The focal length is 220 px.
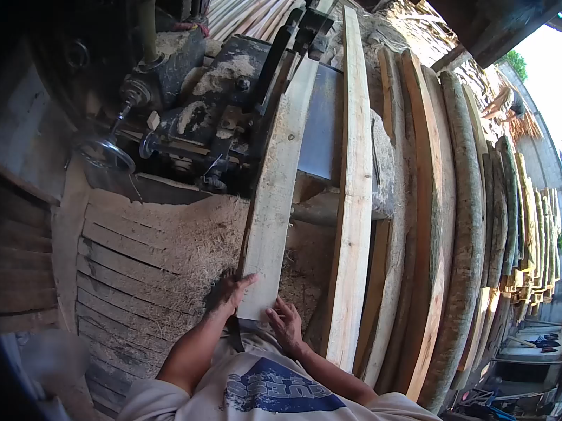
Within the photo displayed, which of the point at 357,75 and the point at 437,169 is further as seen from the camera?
the point at 437,169

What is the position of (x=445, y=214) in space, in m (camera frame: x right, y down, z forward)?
(1.022, 0.025, 1.065)

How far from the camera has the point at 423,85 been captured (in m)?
1.224

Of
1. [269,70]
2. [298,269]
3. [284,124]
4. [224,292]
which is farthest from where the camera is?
[298,269]

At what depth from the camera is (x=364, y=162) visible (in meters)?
0.773

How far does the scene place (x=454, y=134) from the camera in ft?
3.789

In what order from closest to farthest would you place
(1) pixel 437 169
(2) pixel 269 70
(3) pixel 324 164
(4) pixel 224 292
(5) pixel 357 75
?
(2) pixel 269 70 < (4) pixel 224 292 < (3) pixel 324 164 < (5) pixel 357 75 < (1) pixel 437 169

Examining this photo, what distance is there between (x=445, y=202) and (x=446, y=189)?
9.8cm

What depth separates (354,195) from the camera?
2.410 feet

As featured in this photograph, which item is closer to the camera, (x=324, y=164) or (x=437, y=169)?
(x=324, y=164)

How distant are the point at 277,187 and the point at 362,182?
33.0cm

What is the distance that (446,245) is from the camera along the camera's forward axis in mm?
1005

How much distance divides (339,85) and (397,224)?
0.766 metres

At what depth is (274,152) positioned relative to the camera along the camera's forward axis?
2.196ft

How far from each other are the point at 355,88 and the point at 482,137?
142.2 centimetres

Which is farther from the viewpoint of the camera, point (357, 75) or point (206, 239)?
point (206, 239)

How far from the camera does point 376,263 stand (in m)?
0.999

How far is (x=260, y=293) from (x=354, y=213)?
410 mm

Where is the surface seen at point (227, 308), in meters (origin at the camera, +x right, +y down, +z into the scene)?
(-0.139, 0.245, 0.493)

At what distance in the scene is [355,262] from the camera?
0.682m

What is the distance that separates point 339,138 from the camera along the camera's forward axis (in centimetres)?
81.2

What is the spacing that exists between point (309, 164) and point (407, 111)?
1.120 meters

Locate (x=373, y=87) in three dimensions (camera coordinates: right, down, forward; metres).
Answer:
(0.842, -1.172, 1.664)
